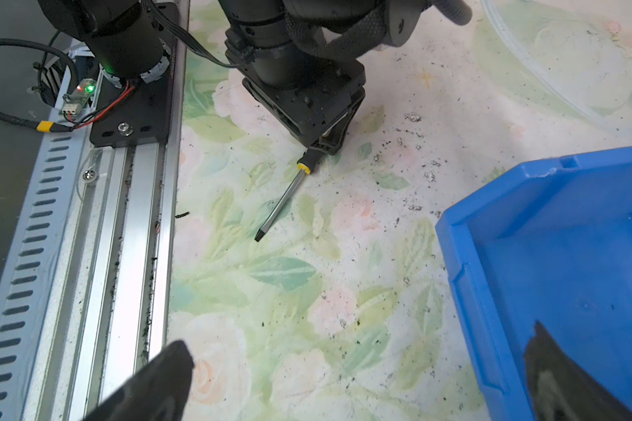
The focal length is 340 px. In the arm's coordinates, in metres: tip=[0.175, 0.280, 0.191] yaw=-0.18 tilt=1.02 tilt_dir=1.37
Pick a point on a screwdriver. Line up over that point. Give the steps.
Screwdriver: pixel (309, 167)
Going straight down, the gripper lands at: (346, 375)
Offset right in the picture ≈ -0.038 m
Offset up in the picture ≈ 0.158 m
Picture right, in the arm's axes = (cos(yaw), sin(yaw)) = (cos(-0.18), sin(-0.18)) = (0.984, -0.179)
Picture up, in the arm's axes = (-sin(yaw), cos(yaw)) = (0.179, 0.984)
Move = offset right × picture right + offset up × picture up = -0.038 × (0.984, -0.179) + 0.158 × (0.179, 0.984) = (-0.009, 0.162) m
New position = tip + move = (0.175, 0.280) + (-0.009, 0.162) = (0.166, 0.442) m
Distance to move = √((-0.009)² + 0.162²) = 0.162 m
Already lined up (within 0.02 m)? 0.162 ≥ 0.02, so no
